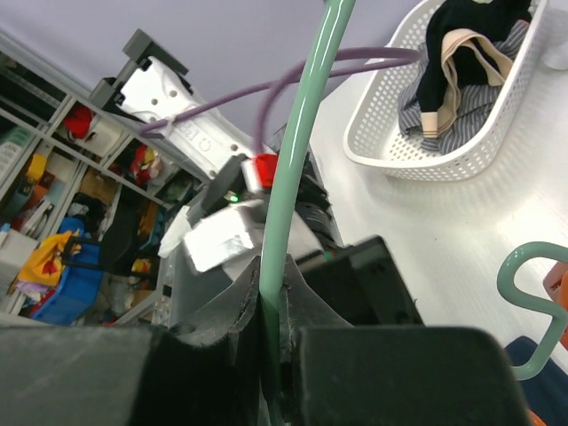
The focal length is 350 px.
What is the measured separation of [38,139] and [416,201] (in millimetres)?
2569

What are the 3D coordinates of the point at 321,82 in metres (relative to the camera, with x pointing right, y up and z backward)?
(0.010, 0.036, -0.094)

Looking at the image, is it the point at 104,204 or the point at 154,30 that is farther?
the point at 104,204

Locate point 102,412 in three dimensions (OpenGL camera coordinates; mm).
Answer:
(-16, -17, -30)

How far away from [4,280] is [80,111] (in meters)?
1.045

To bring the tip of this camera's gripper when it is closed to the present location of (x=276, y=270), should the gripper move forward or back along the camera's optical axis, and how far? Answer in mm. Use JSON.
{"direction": "back", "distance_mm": 46}

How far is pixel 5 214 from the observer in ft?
6.508

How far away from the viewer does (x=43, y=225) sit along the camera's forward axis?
6.689 ft

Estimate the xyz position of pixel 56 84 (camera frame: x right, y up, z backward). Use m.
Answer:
(-0.483, 0.275, -0.730)

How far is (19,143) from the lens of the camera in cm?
219.6

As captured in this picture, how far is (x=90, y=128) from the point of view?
7.044 ft

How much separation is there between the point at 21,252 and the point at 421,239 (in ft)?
6.626

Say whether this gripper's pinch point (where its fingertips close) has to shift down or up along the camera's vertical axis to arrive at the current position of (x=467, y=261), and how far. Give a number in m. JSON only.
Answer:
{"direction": "down", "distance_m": 0.038}

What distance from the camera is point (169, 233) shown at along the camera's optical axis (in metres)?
1.070

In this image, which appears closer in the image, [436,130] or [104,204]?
[436,130]

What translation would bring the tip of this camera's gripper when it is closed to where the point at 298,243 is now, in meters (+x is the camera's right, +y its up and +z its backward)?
(0.014, 0.001, -0.080)

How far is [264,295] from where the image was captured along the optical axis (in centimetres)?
10.1

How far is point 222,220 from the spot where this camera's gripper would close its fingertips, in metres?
0.046

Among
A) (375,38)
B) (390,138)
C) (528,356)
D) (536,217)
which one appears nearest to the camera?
(528,356)

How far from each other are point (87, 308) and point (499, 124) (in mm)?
1902

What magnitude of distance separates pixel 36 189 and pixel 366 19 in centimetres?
222.4

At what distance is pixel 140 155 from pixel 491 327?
7.712ft

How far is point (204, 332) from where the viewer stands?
0.070m

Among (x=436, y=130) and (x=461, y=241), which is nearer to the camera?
(x=461, y=241)

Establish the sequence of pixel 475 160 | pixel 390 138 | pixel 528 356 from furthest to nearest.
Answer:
pixel 390 138 → pixel 475 160 → pixel 528 356

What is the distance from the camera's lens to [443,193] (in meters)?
0.503

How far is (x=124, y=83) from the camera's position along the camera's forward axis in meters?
0.364
